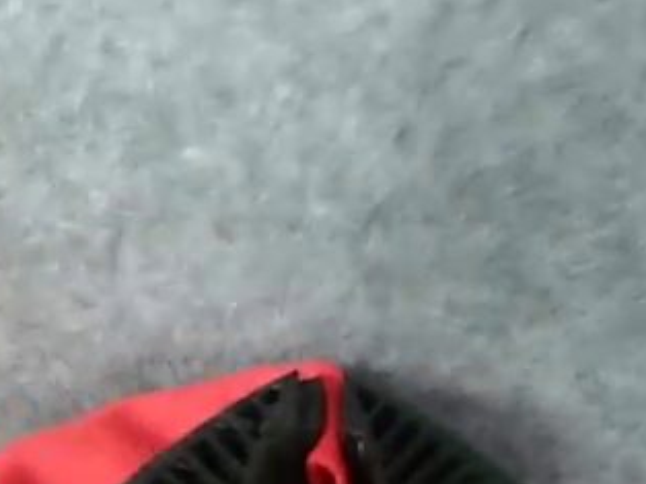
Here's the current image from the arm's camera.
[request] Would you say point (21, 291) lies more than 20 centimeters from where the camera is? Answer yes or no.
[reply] no
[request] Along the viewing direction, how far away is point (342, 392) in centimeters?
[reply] 13.4 centimeters
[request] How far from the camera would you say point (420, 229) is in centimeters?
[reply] 13.4 centimeters
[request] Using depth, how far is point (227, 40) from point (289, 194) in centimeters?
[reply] 2.3 centimeters
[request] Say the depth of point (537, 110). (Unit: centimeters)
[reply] 12.4 centimeters
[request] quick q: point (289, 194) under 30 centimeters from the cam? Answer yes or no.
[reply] yes
